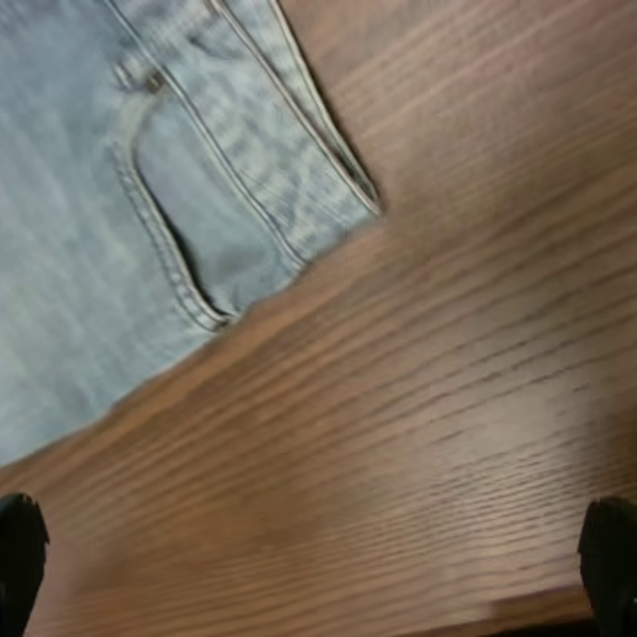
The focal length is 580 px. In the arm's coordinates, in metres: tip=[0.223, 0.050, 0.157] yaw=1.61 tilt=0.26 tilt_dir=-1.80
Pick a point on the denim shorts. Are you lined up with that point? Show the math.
Denim shorts: at (55, 174)
Spot straight below the gripper: (410, 262)
Offset right in the image ≈ -0.176 m
Offset up in the image ≈ 0.031 m
Image right, in the arm's axes = (cos(yaw), sin(yaw)) = (cos(1.61), sin(1.61)) = (-0.039, 0.999)
Image up, in the arm's axes = (-sin(yaw), cos(yaw)) = (-0.999, -0.039)
Move = offset right × image right + offset up × image up = -0.176 × (-0.039, 0.999) + 0.031 × (-0.999, -0.039) = (-0.024, -0.177) m
New position = tip + move = (0.223, 0.050) + (-0.024, -0.177) = (0.199, -0.127) m
Length of the move = √((-0.024)² + (-0.177)²) = 0.179 m
Lined up (within 0.02 m)? 0.179 ≥ 0.02, so no
